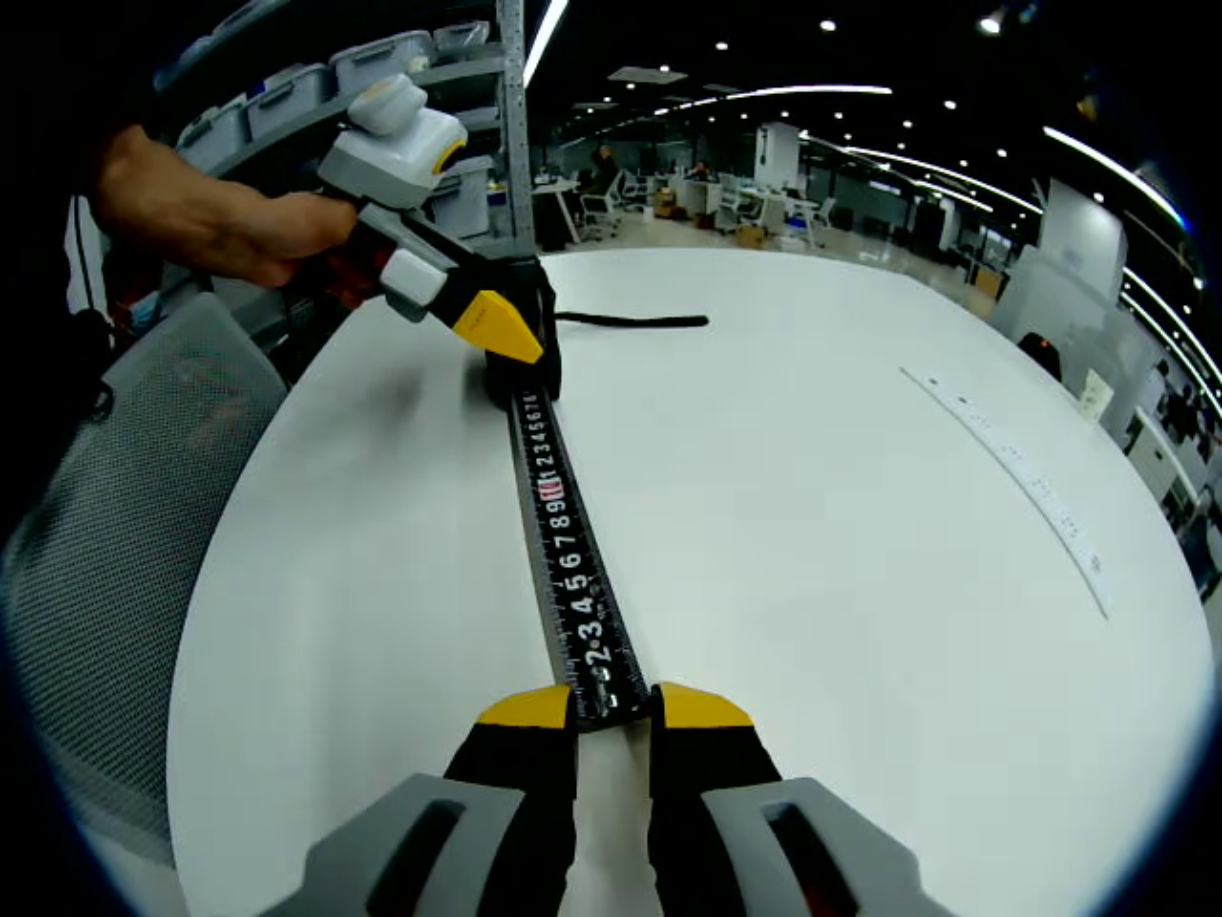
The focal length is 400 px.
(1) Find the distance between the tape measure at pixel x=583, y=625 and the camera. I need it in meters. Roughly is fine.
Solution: 0.13m or so.
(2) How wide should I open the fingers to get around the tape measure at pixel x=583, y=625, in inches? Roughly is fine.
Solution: Roughly 1in.
